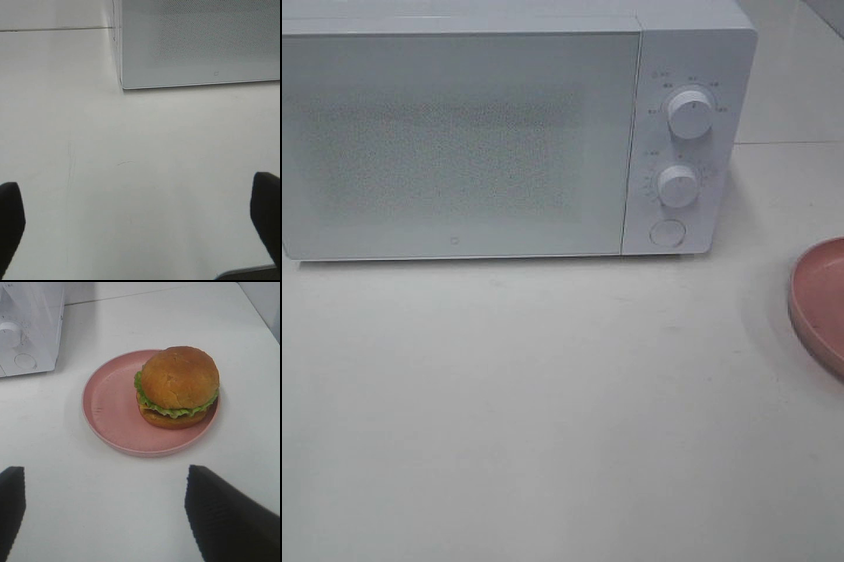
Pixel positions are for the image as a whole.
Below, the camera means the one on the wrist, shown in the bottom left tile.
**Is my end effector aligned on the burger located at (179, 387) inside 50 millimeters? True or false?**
False.

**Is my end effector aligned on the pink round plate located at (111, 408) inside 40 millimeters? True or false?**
False.

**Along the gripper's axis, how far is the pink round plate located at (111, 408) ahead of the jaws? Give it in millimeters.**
The axial distance from the jaws to the pink round plate located at (111, 408) is 337 millimeters.

